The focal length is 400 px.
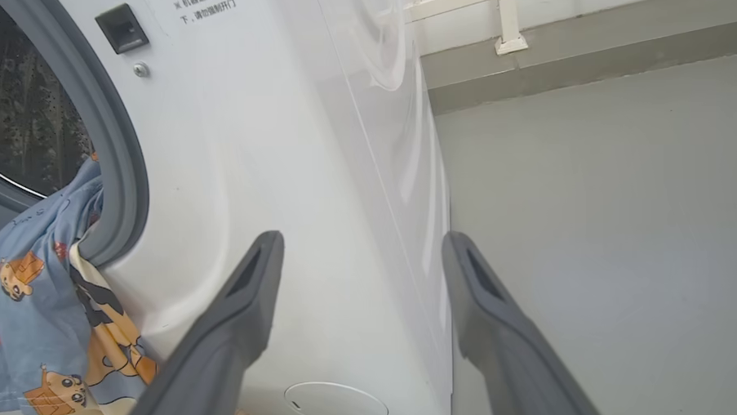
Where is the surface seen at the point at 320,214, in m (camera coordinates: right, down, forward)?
(-0.027, 0.004, 0.226)

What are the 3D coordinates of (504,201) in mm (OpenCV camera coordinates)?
(217, -10, 647)

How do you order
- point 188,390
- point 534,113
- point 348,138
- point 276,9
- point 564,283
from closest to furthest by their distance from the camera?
point 188,390 → point 276,9 → point 348,138 → point 564,283 → point 534,113

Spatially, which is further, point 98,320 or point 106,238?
point 98,320

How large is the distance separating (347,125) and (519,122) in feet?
2.186

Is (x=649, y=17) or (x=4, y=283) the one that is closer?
(x=4, y=283)

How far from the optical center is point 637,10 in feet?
2.776

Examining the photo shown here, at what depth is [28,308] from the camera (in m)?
0.298

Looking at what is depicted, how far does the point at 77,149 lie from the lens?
53.7 cm

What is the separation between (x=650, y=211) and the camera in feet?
1.784

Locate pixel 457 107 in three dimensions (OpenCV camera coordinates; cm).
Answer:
(19.9, -22.4, 88.7)

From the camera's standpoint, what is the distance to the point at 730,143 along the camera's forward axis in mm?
585

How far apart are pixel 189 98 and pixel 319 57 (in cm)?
7.6

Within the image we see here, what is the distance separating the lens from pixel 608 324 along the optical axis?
455 millimetres

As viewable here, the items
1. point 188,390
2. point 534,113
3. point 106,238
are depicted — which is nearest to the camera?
point 188,390

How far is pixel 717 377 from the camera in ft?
1.257

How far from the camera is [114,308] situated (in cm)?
33.4

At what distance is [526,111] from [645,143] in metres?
0.230

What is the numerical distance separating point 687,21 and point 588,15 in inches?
7.86

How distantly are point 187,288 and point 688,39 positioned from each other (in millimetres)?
936

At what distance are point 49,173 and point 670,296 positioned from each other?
75.7cm

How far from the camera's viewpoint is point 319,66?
0.187m

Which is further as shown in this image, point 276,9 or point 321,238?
point 321,238
